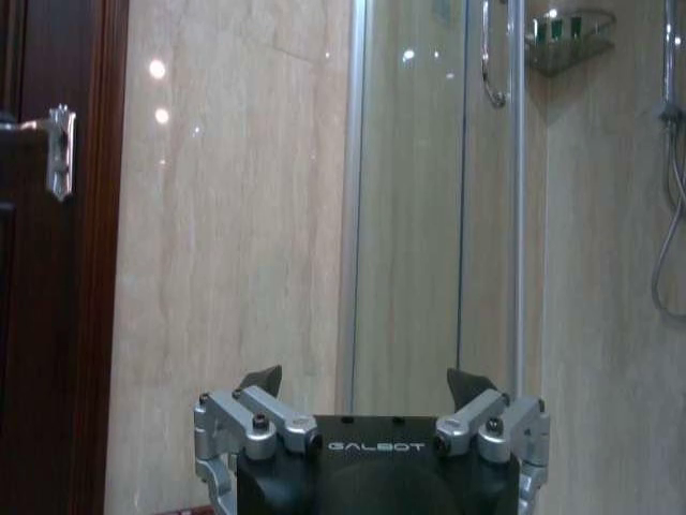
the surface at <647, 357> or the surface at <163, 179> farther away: The surface at <647, 357>
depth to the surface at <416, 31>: 29.5 inches
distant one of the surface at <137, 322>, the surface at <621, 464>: The surface at <621, 464>
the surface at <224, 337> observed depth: 31.0 inches
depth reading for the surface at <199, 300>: 30.2 inches
